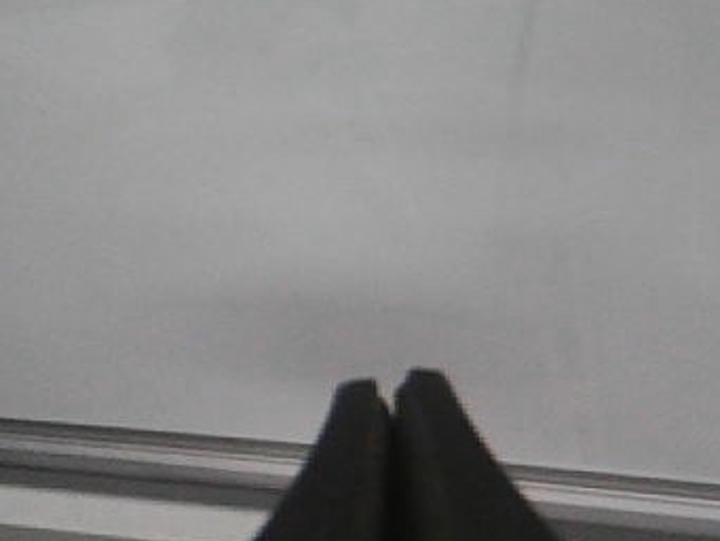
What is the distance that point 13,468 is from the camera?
346mm

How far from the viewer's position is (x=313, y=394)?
0.288 metres

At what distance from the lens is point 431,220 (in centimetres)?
26.1

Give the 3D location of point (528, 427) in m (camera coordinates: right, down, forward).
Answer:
(0.044, 0.041, 0.275)

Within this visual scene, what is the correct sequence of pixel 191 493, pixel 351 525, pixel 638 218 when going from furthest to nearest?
pixel 191 493 > pixel 638 218 > pixel 351 525

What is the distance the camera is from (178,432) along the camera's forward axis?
12.15 inches

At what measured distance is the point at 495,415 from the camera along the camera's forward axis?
27.5 centimetres

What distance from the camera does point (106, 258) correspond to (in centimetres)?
29.2

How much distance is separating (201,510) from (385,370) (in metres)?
0.090

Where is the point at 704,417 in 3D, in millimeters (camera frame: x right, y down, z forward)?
(88, 37, 267)

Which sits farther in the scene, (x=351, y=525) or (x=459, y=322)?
(x=459, y=322)

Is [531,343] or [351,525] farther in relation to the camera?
[531,343]

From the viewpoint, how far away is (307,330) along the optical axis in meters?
0.282

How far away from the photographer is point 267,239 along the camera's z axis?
278 millimetres

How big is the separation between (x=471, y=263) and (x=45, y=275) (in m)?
0.122

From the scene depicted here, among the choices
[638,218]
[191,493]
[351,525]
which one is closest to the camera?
[351,525]

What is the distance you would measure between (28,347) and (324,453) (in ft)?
0.742

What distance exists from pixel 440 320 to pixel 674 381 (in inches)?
2.43

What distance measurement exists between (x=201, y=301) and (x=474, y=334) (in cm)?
7.6

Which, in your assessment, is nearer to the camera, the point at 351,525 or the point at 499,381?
the point at 351,525

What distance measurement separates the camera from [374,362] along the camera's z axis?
0.280 meters

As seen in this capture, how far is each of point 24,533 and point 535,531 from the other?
0.308 metres

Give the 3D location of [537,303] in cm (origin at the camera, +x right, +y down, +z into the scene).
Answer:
(4.5, 0.8, 26.4)
